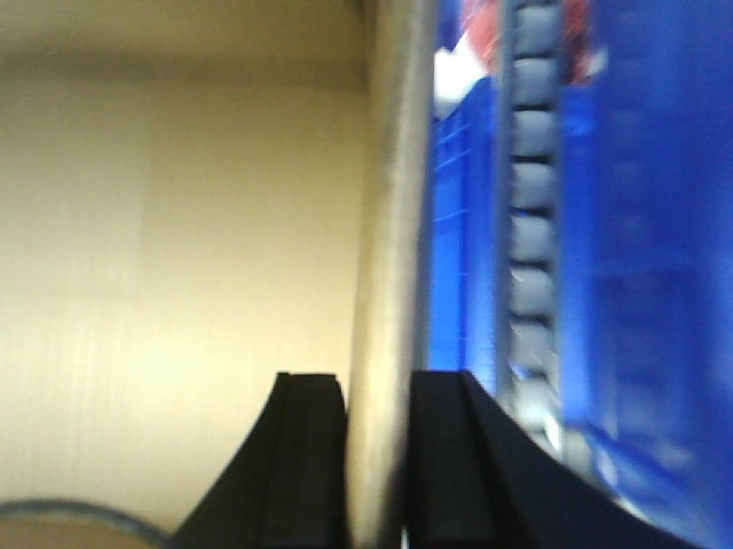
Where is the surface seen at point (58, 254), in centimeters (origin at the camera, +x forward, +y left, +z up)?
(29.1, 15.6, 0.1)

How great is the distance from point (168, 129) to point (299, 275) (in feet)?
0.329

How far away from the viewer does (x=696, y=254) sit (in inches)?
8.47

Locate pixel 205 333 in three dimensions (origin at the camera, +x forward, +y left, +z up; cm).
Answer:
(28.4, 8.0, -3.9)

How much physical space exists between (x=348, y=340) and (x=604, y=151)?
190 mm

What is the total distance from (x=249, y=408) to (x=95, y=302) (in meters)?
0.095

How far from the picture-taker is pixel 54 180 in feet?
0.960

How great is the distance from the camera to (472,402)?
9.8 centimetres

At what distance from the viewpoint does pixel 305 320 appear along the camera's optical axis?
0.282 meters

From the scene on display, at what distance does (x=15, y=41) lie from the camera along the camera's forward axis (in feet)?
0.928

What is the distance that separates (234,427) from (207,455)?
1.8 centimetres

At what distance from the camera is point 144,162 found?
0.953 feet

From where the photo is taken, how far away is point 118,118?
292 millimetres

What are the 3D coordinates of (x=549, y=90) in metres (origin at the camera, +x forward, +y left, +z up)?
(0.386, -0.125, 0.113)

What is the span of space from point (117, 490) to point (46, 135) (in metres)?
0.181

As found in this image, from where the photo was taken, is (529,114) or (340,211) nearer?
(340,211)

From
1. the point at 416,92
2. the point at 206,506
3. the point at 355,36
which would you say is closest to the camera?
the point at 206,506

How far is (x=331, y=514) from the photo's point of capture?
2.97 inches

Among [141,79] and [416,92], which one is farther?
[141,79]

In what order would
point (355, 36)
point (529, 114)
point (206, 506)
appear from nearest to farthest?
point (206, 506)
point (355, 36)
point (529, 114)

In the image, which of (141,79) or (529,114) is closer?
(141,79)

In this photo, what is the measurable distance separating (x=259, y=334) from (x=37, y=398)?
11.3 centimetres

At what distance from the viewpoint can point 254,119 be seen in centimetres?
28.8
